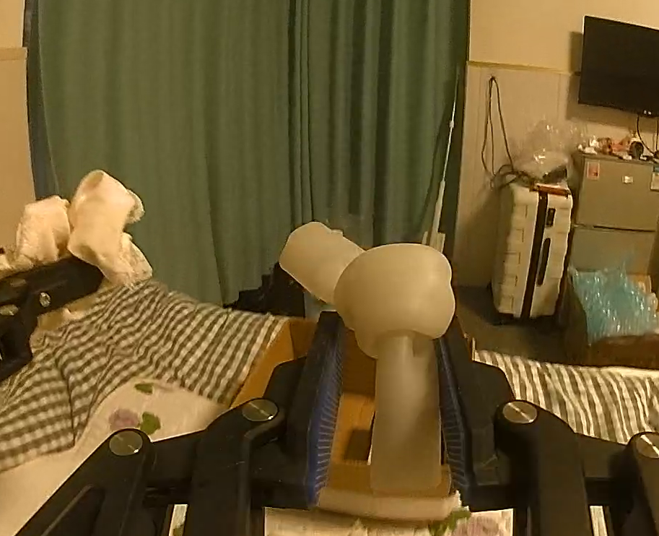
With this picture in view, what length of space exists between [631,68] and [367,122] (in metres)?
1.347

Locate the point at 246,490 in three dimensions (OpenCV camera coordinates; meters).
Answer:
(-0.014, 0.035, 0.063)

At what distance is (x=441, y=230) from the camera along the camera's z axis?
220.9cm

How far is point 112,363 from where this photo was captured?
60.1cm

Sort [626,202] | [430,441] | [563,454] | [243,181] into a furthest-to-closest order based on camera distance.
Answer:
[243,181] > [626,202] > [430,441] > [563,454]

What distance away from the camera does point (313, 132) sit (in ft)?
7.404

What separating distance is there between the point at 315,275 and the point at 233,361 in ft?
1.730

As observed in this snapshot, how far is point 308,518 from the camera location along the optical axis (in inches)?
15.81

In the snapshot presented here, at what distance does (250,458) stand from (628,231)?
1.932 m

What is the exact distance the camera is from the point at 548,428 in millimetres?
69

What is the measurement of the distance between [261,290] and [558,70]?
176.8 centimetres

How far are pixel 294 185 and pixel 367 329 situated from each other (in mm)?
2294

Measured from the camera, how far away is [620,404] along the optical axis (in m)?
0.487

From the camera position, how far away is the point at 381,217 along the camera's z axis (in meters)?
2.324

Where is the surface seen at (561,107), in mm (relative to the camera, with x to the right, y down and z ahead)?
(1077, -734, 1776)

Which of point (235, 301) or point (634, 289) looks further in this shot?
point (235, 301)

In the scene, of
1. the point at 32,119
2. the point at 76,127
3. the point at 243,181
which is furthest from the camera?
the point at 243,181

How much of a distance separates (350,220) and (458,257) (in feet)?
1.957

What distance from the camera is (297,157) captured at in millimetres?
2286

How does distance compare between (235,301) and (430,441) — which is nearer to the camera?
(430,441)

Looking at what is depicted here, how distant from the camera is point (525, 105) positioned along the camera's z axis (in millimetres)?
1846

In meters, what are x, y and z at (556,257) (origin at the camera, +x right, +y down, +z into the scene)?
(0.925, -0.025, 1.666)

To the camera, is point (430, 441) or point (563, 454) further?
point (430, 441)
